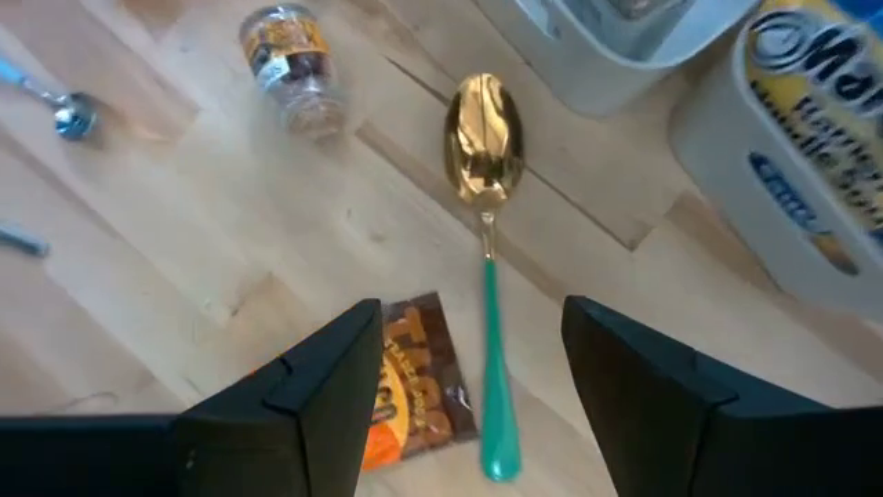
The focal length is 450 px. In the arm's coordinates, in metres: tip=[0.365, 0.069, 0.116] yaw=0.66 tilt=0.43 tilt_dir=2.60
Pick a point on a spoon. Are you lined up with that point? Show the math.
Spoon: pixel (483, 123)
Spot straight below the gripper: (498, 292)
Offset right in the image: about -0.005 m
Offset up in the image: about 0.080 m
Image right, in the arm's axes = (cos(yaw), sin(yaw)) = (cos(0.66), sin(0.66)) = (0.790, 0.613)
Image up, in the arm's axes = (-sin(yaw), cos(yaw)) = (-0.613, 0.790)
Move = offset right * image right + offset up * image up = -0.005 * (0.790, 0.613) + 0.080 * (-0.613, 0.790) = (-0.053, 0.060) m
Target = tip + move = (0.365, 0.069) + (-0.053, 0.060) = (0.312, 0.129) m
Distance to move = sqrt((-0.053)^2 + 0.060^2) = 0.080 m
Lined up (within 0.02 m)? 0.080 >= 0.02, so no
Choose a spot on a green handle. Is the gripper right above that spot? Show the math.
Green handle: pixel (501, 450)
Spot straight below the gripper: (498, 292)
Offset right in the image: about 0.002 m
Offset up in the image: about -0.080 m
Image right, in the arm's axes = (cos(yaw), sin(yaw)) = (cos(0.66), sin(0.66)) = (0.790, 0.613)
Image up, in the arm's axes = (-sin(yaw), cos(yaw)) = (-0.613, 0.790)
Move = offset right * image right + offset up * image up = 0.002 * (0.790, 0.613) + (-0.080) * (-0.613, 0.790) = (0.051, -0.062) m
Target = tip + move = (0.365, 0.069) + (0.051, -0.062) = (0.416, 0.007) m
Distance to move = sqrt(0.051^2 + (-0.062)^2) = 0.080 m
Lined up (within 0.02 m)? 0.080 >= 0.02, so no
